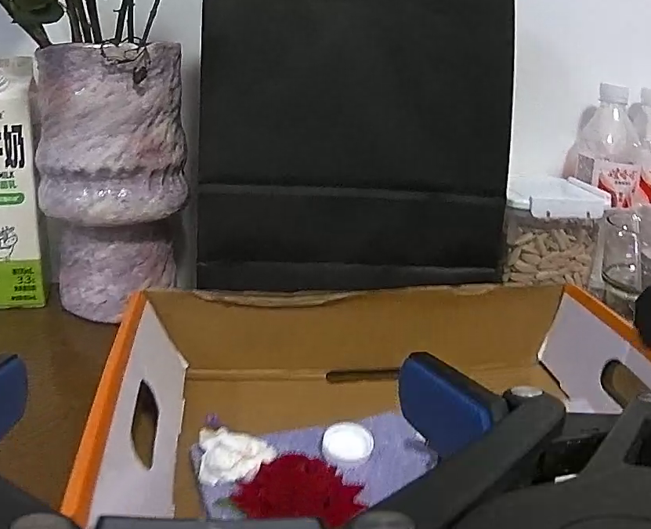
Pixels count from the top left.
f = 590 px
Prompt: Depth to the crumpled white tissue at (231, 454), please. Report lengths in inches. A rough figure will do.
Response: I'd say 12 in.

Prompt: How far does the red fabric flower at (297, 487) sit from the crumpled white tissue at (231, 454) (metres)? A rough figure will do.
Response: They're about 0.04 m apart.

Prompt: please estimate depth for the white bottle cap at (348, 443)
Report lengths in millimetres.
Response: It's 339 mm away.

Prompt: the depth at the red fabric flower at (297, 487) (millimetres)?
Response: It's about 276 mm away.

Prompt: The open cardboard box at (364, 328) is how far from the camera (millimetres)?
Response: Somewhere near 428 mm.

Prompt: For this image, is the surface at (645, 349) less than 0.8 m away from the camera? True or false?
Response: True

